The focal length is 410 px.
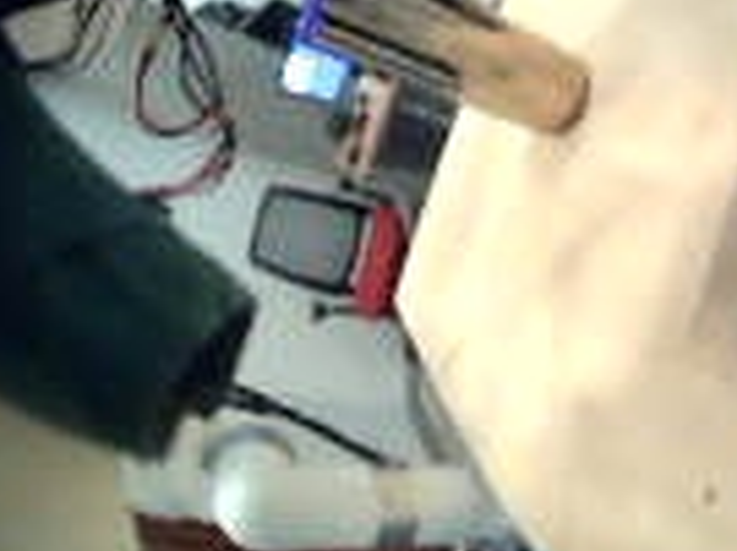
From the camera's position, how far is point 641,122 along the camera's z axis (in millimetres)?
275

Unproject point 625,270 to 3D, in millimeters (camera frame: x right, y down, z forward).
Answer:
(196, 7, 286)

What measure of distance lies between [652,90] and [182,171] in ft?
8.24

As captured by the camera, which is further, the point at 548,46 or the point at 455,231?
the point at 455,231

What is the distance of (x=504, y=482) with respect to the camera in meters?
0.42

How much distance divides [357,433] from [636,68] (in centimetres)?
211.0

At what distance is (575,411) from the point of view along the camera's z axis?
0.33 meters

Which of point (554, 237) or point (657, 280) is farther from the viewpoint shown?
point (554, 237)

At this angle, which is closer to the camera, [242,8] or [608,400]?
[608,400]

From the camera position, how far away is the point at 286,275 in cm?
205.7

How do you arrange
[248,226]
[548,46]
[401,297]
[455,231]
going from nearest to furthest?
1. [548,46]
2. [455,231]
3. [401,297]
4. [248,226]

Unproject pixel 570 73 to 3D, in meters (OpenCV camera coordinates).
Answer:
(0.193, -0.197, 0.339)

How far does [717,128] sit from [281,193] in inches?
76.10

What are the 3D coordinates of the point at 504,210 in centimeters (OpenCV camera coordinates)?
(16.3, -7.6, 48.6)

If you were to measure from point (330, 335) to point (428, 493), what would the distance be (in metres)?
1.96

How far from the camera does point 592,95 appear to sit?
34.4cm

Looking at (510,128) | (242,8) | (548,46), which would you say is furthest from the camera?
(242,8)

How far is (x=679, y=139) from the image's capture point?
235 millimetres

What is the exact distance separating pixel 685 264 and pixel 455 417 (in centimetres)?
37.2

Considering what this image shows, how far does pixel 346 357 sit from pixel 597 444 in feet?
6.94

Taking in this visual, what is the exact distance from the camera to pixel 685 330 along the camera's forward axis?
0.23m

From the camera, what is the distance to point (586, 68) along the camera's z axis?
34.7 cm

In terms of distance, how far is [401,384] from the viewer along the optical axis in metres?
2.38
